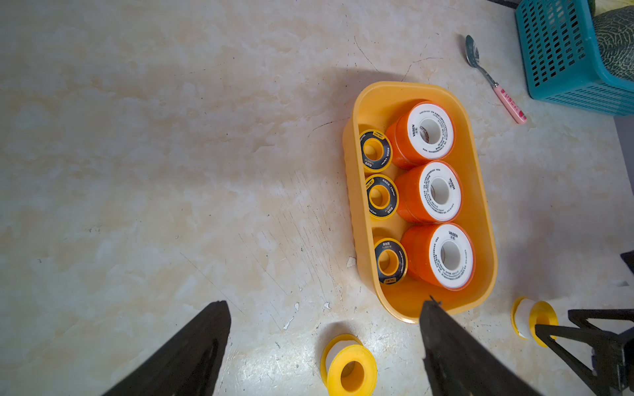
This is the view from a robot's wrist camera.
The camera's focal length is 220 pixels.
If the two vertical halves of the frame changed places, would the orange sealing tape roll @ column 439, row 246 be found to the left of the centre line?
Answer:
yes
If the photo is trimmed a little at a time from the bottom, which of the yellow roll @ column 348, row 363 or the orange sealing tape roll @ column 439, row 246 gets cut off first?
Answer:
the yellow roll
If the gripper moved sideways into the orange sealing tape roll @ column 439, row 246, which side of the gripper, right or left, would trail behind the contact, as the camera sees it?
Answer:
left
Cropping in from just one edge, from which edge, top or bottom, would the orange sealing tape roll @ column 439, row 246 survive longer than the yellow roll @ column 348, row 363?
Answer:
bottom
